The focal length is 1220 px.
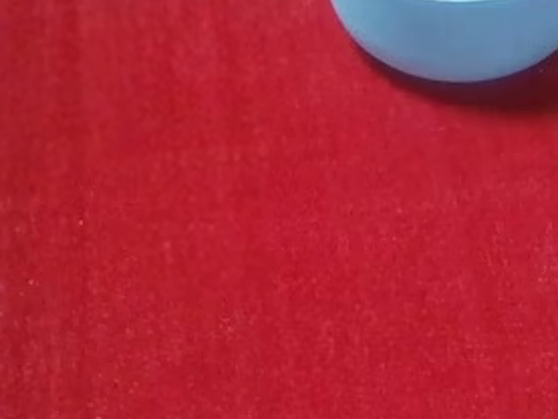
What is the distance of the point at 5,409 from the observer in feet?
1.31

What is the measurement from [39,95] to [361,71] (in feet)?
0.41

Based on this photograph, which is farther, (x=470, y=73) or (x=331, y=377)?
(x=470, y=73)

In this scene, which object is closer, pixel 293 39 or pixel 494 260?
pixel 494 260

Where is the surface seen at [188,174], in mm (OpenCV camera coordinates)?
(-33, -13, 456)

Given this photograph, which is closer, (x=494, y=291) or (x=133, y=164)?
(x=494, y=291)

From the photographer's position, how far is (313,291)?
417 mm

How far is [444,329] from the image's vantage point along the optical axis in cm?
40.2

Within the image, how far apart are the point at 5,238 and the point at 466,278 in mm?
163

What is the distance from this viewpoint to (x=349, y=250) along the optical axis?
42.6 centimetres

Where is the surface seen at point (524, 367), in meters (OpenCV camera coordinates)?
(0.080, 0.051, 0.390)

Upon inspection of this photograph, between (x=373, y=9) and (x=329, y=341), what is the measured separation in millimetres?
122

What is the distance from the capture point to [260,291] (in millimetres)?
419

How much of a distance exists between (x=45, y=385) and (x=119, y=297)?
3.9cm

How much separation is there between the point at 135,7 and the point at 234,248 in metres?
0.13

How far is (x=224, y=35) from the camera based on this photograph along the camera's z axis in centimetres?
50.0

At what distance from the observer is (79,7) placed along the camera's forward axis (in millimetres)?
518

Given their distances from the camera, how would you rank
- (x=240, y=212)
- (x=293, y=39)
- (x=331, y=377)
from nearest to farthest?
1. (x=331, y=377)
2. (x=240, y=212)
3. (x=293, y=39)

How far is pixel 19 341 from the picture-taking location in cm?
41.6

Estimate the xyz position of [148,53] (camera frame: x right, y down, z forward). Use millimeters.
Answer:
(-51, -62, 497)

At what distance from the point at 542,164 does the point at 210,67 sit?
137mm

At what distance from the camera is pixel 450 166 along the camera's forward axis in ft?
1.47

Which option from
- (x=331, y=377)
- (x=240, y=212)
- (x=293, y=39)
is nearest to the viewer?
(x=331, y=377)
